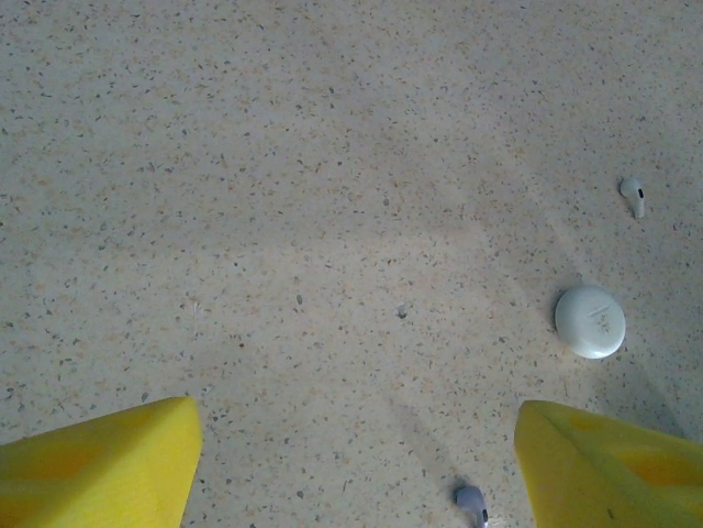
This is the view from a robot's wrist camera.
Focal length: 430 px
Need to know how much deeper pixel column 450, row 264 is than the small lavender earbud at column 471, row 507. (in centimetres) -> The depth of pixel column 450, row 264 exceeds that of the small lavender earbud at column 471, row 507 by 4.0 centimeters.
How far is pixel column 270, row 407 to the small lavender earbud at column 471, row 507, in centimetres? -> The distance separating pixel column 270, row 407 and the small lavender earbud at column 471, row 507 is roughly 12.9 centimeters.
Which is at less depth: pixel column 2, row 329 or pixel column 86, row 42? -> In this photo, of pixel column 2, row 329 and pixel column 86, row 42, the one closer to the camera is pixel column 2, row 329.
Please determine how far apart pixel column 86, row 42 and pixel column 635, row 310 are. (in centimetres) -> The distance from pixel column 86, row 42 to pixel column 635, row 310 is 41.0 centimeters.
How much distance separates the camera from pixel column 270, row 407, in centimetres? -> The z-distance from the camera to pixel column 270, row 407 is 23.5 centimeters.
